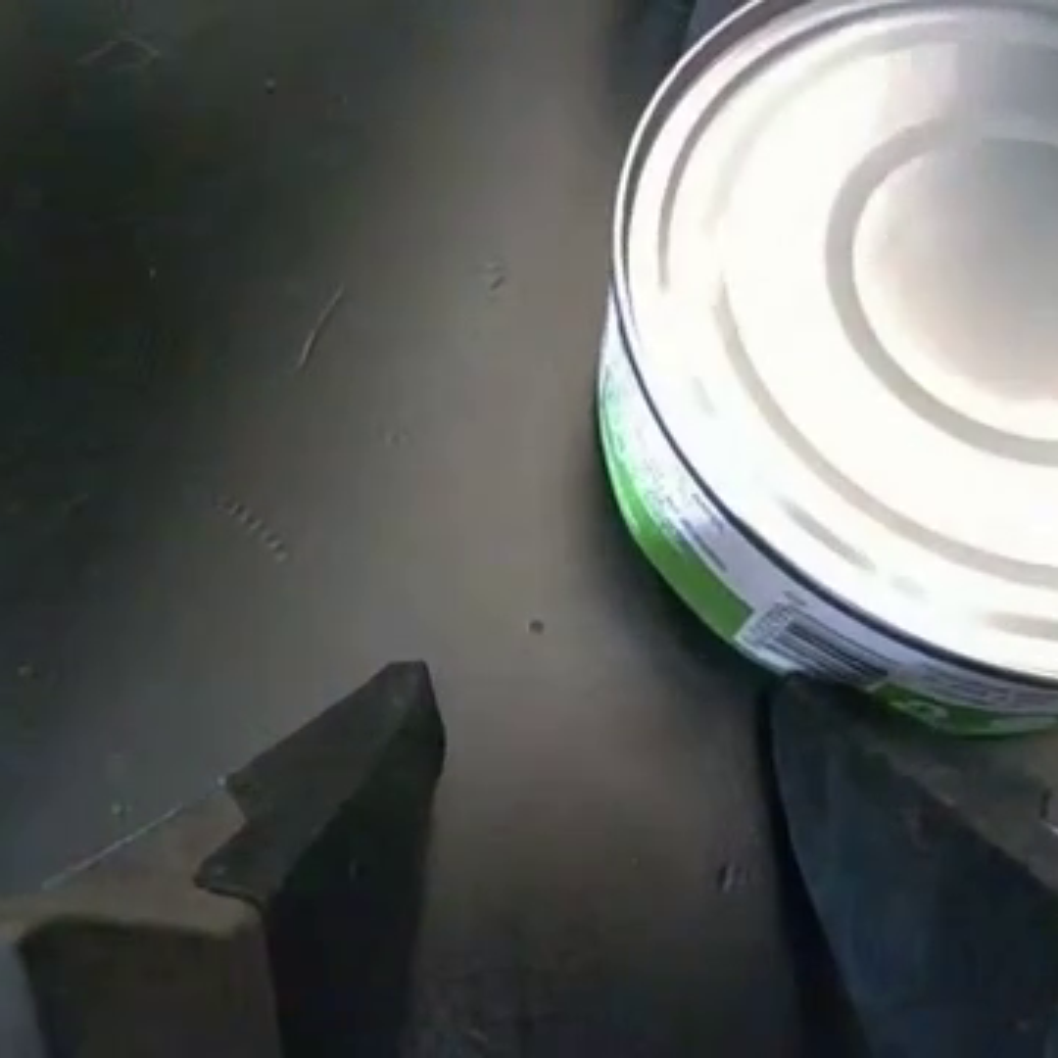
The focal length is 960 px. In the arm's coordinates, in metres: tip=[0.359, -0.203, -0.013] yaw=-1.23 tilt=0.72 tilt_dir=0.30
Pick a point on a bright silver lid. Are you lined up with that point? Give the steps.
Bright silver lid: pixel (1030, 233)
Spot straight below the gripper: (607, 703)
Gap right in the picture ≈ 0.036 m
Gap up in the picture ≈ 0.037 m
Picture right, in the arm's axes = (cos(yaw), sin(yaw)) = (cos(-1.23), sin(-1.23)) = (0.334, -0.942)
Picture up, in the arm's axes = (-sin(yaw), cos(yaw)) = (0.942, 0.334)
Move = gap right · picture right + gap up · picture up = 0.036 · (0.334, -0.942) + 0.037 · (0.942, 0.334) = (0.047, -0.022) m
New position = tip + move = (0.359, -0.203) + (0.047, -0.022) = (0.406, -0.225) m
Length of the move = √(0.047² + (-0.022)²) = 0.052 m
Lined up (within 0.02 m)? 0.052 ≥ 0.02, so no
